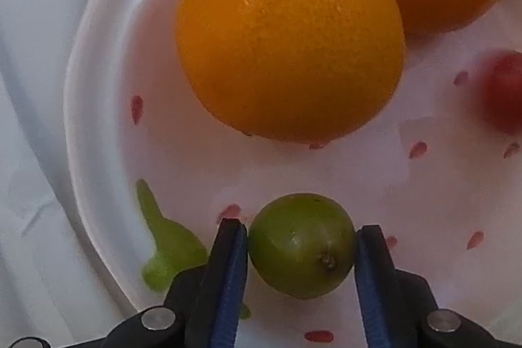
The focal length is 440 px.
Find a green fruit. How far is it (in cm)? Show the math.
Pixel: (301, 239)
Edges: (301, 193), (301, 298)
Span in the image = 298 - 193 = 105 px
True span: about 2.9 cm
Depth = focal length * true span / span in the image = 440 * 2.9 / 105 = 12.2 cm
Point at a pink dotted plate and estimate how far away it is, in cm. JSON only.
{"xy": [501, 220], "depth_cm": 15.6}
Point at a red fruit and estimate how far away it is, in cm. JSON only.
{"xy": [513, 83], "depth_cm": 14.4}
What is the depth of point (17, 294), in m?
0.11
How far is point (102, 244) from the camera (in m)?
0.11
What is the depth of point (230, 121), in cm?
11.9
